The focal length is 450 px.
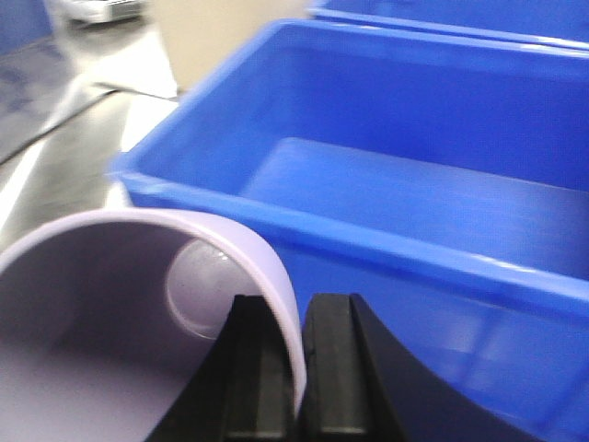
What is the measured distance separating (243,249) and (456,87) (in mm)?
451

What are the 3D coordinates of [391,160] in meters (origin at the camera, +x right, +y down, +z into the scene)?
(0.122, -0.056, 0.566)

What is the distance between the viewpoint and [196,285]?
0.182 metres

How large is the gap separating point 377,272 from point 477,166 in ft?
1.112

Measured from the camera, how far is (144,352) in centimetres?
15.3

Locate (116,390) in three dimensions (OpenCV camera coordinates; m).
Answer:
(-0.052, 0.054, 0.133)

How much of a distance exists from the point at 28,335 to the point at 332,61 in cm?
46.5

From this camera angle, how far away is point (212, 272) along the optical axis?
0.603 feet

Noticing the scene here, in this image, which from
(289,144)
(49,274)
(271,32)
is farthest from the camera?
(289,144)

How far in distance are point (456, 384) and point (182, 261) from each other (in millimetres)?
219

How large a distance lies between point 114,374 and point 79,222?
64 mm

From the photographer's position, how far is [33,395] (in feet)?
0.375

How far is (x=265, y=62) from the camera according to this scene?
1.643 feet

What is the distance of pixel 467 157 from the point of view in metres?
0.539

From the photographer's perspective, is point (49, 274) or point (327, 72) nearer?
point (49, 274)

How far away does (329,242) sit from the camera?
0.259 metres

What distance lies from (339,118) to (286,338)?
495mm

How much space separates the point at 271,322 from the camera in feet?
0.340

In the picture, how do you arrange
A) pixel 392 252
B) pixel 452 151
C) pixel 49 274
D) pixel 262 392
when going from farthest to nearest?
pixel 452 151 > pixel 392 252 > pixel 49 274 > pixel 262 392

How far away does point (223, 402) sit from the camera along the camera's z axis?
77 millimetres

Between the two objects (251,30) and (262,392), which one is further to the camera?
(251,30)

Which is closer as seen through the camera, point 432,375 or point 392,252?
point 432,375

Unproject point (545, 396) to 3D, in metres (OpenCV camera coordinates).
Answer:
(0.157, 0.119, 0.285)
